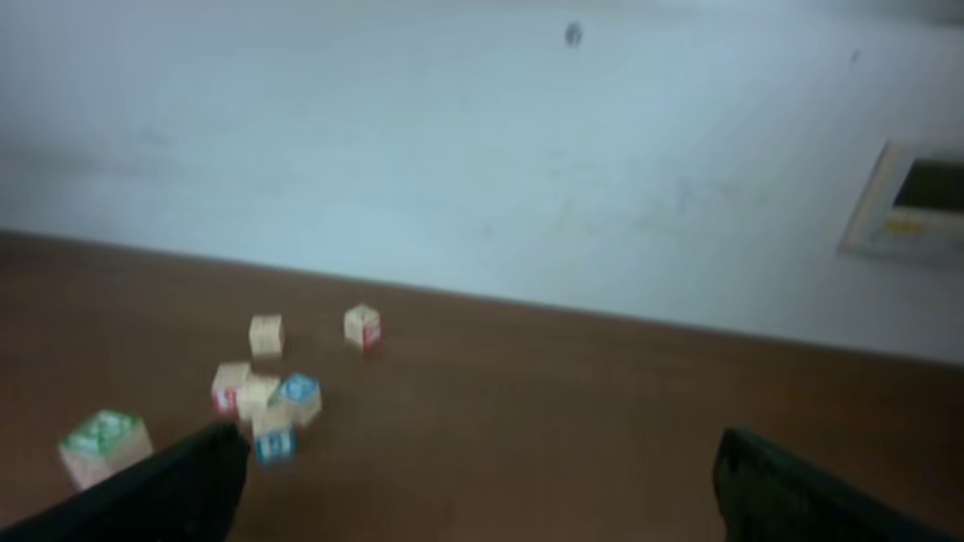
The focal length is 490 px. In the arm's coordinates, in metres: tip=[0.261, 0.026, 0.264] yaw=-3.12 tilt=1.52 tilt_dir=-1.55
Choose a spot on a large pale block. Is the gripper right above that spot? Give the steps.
Large pale block: at (109, 443)
Spot straight below the gripper: below the picture
Offset right in the picture ≈ -0.201 m
Offset up in the picture ≈ 0.129 m
Picture right, in the arm's axes = (cos(yaw), sin(yaw)) = (cos(-3.12), sin(-3.12)) = (-1.000, -0.022)
Picture up, in the arm's axes = (-sin(yaw), cos(yaw)) = (0.022, -1.000)
Move = offset right × picture right + offset up × picture up = -0.201 × (-1.000, -0.022) + 0.129 × (0.022, -1.000) = (0.204, -0.125) m
New position = tip + move = (0.261, 0.026) + (0.204, -0.125) = (0.465, -0.099) m
Distance to move = √(0.204² + (-0.125)²) = 0.239 m
Lined up (within 0.02 m)? 0.239 ≥ 0.02, so no
